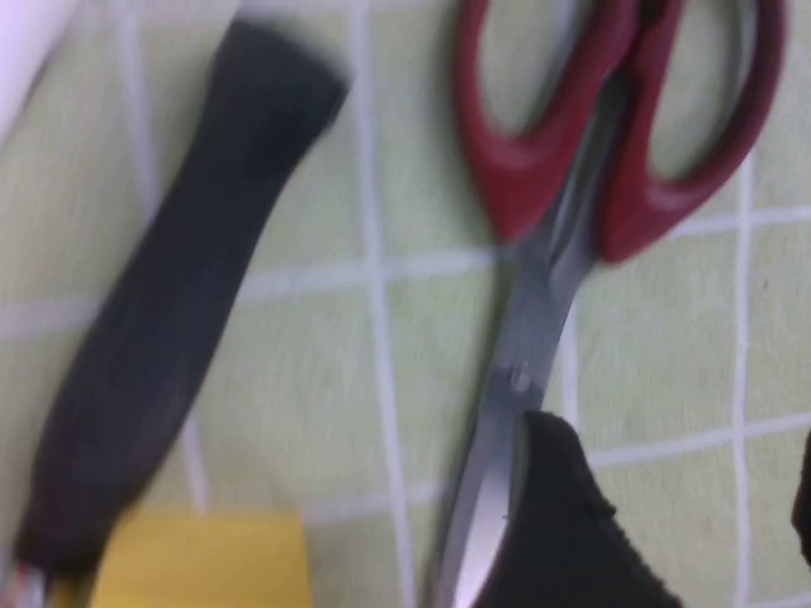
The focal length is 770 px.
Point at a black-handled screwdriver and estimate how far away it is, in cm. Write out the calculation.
Location: (179, 329)
Endpoints: (37, 569), (297, 41)
Size in the image = √((297 - 37)² + (569 - 41)²) = 589 px
Physical size ≈ 10.9 cm
Distance from the camera = focal length · physical size / size in the image = 770 · 10.9 / 589 = 14.2 cm
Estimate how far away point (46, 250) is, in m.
0.14
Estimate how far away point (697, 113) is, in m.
0.16
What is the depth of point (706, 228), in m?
0.16
